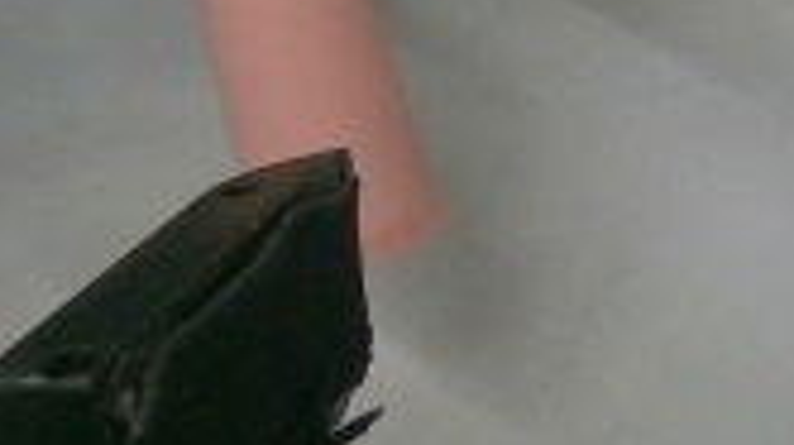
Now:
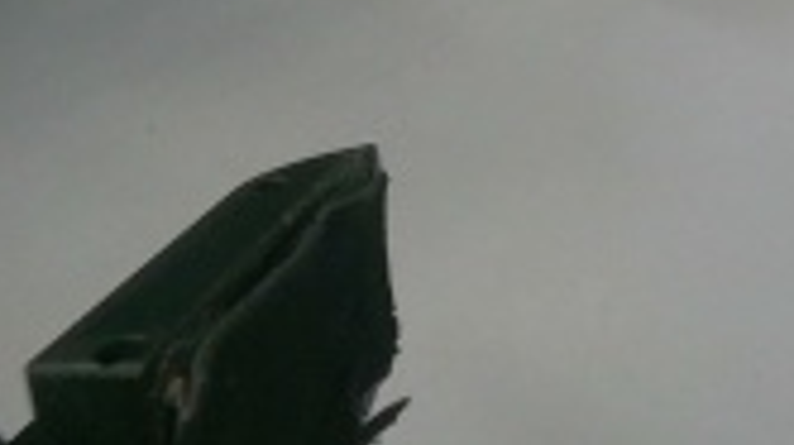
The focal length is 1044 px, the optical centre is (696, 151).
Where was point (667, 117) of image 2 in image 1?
[675, 199]
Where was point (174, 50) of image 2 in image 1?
[129, 83]
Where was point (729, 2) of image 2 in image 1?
[742, 51]
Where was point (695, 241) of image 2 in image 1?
[709, 364]
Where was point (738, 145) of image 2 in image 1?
[754, 240]
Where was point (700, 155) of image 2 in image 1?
[713, 252]
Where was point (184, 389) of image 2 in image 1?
on the gripper
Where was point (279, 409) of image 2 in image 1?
on the gripper
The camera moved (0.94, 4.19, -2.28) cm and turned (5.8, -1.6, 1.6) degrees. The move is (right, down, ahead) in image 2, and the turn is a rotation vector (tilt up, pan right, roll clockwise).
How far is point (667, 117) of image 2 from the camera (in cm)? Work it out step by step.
Match in image 1: (675, 199)
Lens distortion: small
Without the rotation = (675, 199) rotated by (-5.8, 1.6, -1.6) degrees = (707, 306)
Shift in y = 306 - 117 = 189 px
Pixels from centre = 306 - 151 = 155 px
Depth = (focal length · move down - pixels from centre · move ahead) / shift = (1044 · 4.19 - 155 · (-2.28)) / 189 = (4374.36 - (-353.4)) / 189 = 4727.76 / 189 = 25.0 cm
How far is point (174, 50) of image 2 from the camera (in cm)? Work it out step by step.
Match in image 1: (129, 83)
Lens distortion: small
Without the rotation = (129, 83) rotated by (-5.8, 1.6, -1.6) degrees = (166, 204)
Shift in y = 204 - 50 = 154 px
Pixels from centre = 204 - 151 = 53 px
Depth = (focal length · move down - pixels from centre · move ahead) / shift = (1044 · 4.19 - 53 · (-2.28)) / 154 = (4374.36 - (-120.84)) / 154 = 4495.2 / 154 = 29.2 cm
